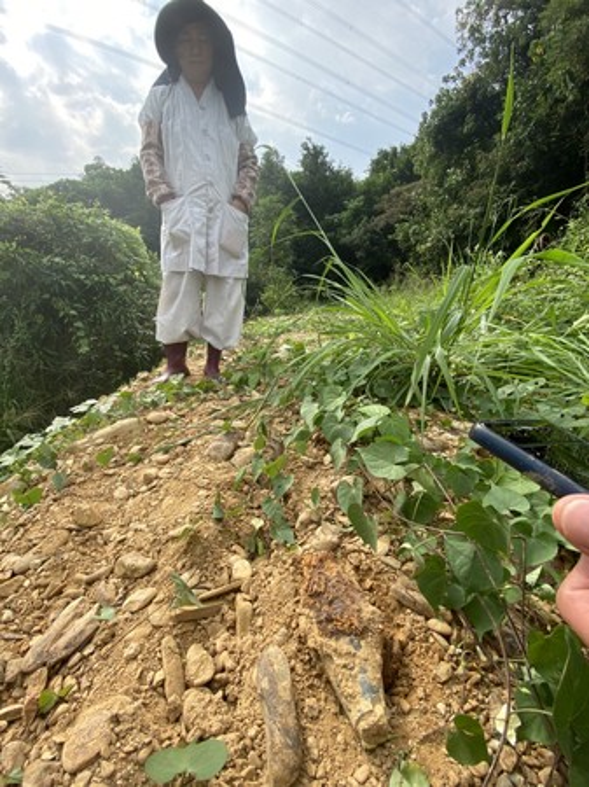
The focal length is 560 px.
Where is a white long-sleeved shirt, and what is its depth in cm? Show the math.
Location: (198, 177)
Edge pixels: (180, 77), (215, 275)
Size in the image = √((215 - 180)² + (275 - 77)²) = 201 px
Physical size ≈ 82.9 cm
Distance from the camera = focal length · physical size / size in the image = 560 · 82.9 / 201 = 231.0 cm
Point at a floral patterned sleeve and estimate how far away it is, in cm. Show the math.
Location: (154, 163)
Edge pixels: (147, 121), (159, 203)
Size in the image = √((159 - 147)² + (203 - 121)²) = 83 px
Physical size ≈ 34.0 cm
Distance from the camera = focal length · physical size / size in the image = 560 · 34.0 / 83 = 229.4 cm
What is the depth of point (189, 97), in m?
2.323
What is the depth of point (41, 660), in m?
1.054
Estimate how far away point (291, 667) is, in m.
0.948
